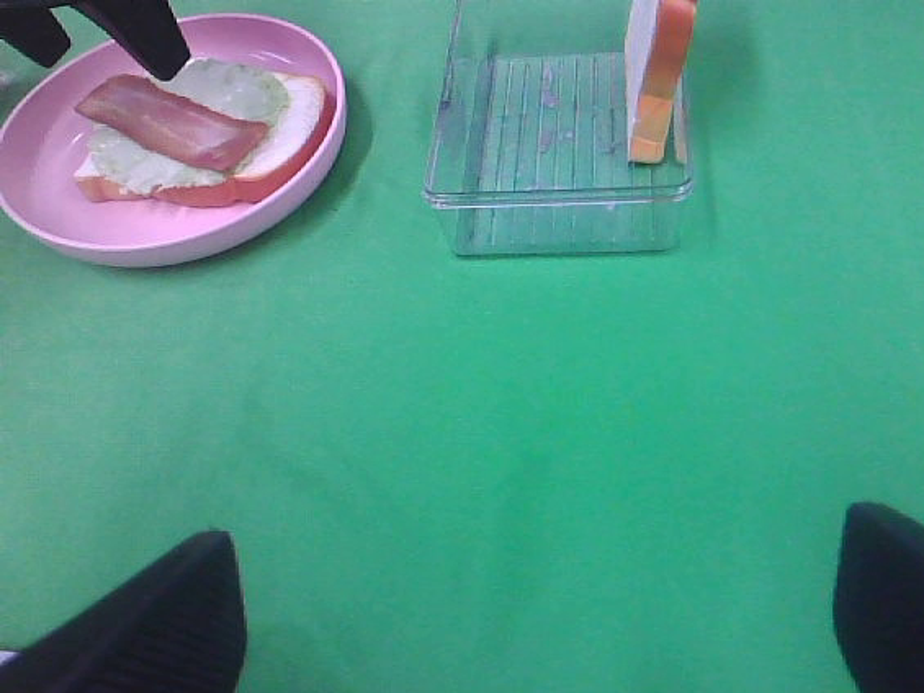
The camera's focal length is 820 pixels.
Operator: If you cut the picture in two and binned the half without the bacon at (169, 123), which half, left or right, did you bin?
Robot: right
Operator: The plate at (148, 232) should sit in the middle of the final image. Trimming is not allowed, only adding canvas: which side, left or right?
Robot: left
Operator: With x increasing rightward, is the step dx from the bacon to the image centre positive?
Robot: yes
